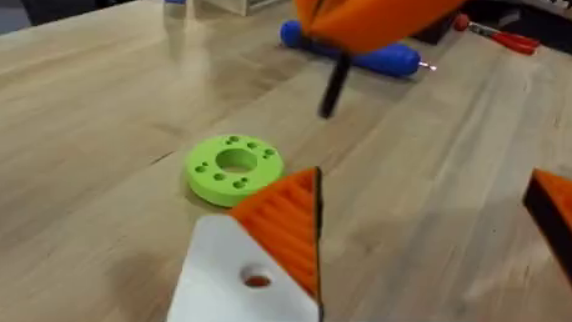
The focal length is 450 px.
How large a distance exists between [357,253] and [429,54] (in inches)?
19.19

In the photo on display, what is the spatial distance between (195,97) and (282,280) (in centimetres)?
43.1

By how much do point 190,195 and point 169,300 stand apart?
0.109m

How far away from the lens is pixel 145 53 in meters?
0.613

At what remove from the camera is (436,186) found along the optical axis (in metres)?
0.465

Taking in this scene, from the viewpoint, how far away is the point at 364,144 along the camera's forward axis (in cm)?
50.8

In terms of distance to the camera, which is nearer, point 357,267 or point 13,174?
point 357,267

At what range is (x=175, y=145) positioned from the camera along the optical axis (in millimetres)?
460

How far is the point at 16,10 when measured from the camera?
126.7 cm

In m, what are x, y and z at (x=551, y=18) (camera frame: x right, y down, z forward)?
(0.669, -0.361, 1.110)

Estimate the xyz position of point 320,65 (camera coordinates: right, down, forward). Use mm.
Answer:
(50, -138, 655)

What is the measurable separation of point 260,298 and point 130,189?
0.305 m

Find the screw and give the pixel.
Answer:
(332, 84)

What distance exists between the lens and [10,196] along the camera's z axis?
380 mm

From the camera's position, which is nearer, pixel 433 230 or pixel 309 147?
pixel 433 230

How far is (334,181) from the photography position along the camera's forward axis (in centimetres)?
44.8

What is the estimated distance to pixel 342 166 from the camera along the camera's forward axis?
0.470 meters

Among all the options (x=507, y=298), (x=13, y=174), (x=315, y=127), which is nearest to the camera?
(x=507, y=298)

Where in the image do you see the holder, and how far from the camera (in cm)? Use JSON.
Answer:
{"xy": [202, 184], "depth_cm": 39.0}
